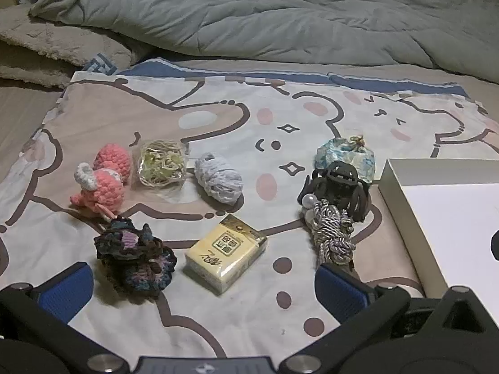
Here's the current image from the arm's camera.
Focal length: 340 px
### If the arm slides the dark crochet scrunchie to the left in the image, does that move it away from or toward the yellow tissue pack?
Away from.

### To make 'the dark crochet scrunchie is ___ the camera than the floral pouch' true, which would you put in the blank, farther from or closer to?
Closer to.

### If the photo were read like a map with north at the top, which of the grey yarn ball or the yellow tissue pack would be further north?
The grey yarn ball.

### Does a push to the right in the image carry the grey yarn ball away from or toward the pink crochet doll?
Away from.

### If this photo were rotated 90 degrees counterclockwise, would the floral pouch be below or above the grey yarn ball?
Above.

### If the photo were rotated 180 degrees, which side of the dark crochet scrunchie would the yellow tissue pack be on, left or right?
Left.

